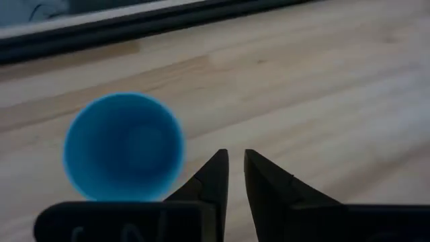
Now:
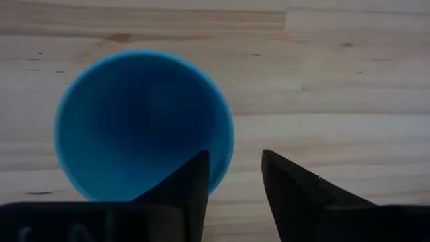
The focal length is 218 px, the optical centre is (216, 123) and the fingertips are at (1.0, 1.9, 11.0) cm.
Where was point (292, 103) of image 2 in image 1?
[237, 113]
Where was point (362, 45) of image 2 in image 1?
[270, 59]
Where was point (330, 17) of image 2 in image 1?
[241, 48]
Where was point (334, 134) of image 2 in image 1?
[277, 126]
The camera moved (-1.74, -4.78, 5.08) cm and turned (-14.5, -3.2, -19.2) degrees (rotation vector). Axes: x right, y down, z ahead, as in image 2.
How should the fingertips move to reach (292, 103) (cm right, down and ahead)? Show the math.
In image 1: (237, 113)
Lens distortion: small
With the camera's turn undone = (237, 113) rotated by (14.5, 3.2, 19.2) degrees = (262, 67)
Disparity in y = 67 - 103 = -36 px
Pixels from centre = 67 - 123 = -56 px
Depth = (focal length * move down - pixels from centre * move ahead) / disparity = (218 * (-4.78) - (-56) * 5.08) / (-36) = (-1042.04 - (-284.48)) / (-36) = -757.56 / (-36) = 21.0 cm
Right of the camera = (x - centre x) * depth / focal length = (292 - 216) * 21.0 / 218 = 7.3 cm
Down from the camera = (y - centre y) * depth / focal length = (103 - 123) * 21.0 / 218 = -1.9 cm
From the fingertips = (right, down, depth) - fingertips = (7.3, -1.9, 21.0) - (1.0, 1.9, 11.0) = (6.3, -3.8, 10.0) cm
Between the fingers? no
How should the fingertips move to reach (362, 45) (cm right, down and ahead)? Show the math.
In image 1: (270, 59)
Lens distortion: small
With the camera's turn undone = (270, 59) rotated by (14.5, 3.2, 19.2) degrees = (320, 19)
Disparity in x = 320 - 362 = -42 px
Pixels from centre = 320 - 216 = 104 px
Depth = (focal length * move right - pixels from centre * move ahead) / disparity = (218 * (-1.74) - 104 * 5.08) / (-42) = (-379.32 - 528.32) / (-42) = -907.64 / (-42) = 21.6 cm
Right of the camera ≈ 14.7 cm
Down from the camera ≈ -7.8 cm
From the fingertips = (right, down, depth) - fingertips = (14.7, -7.8, 21.6) - (1.0, 1.9, 11.0) = (13.7, -9.7, 10.6) cm
Between the fingers? no
